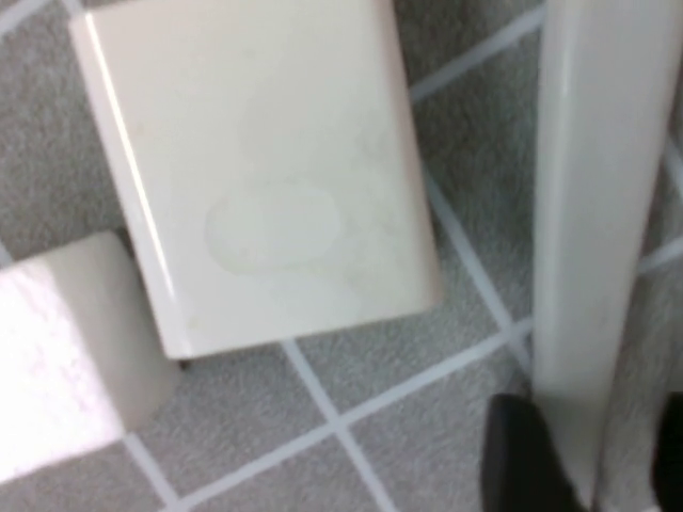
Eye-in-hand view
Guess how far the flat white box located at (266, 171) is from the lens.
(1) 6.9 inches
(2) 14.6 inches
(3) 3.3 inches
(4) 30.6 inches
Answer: 3
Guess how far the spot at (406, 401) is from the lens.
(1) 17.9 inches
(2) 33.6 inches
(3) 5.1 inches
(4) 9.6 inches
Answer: 3
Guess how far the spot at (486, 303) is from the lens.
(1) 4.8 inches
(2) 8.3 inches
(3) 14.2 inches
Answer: 1
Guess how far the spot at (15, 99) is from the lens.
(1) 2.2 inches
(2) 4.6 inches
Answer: 2
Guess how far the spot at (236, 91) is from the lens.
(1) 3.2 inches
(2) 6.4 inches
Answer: 1
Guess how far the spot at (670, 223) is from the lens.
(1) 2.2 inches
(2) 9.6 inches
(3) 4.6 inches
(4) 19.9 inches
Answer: 3
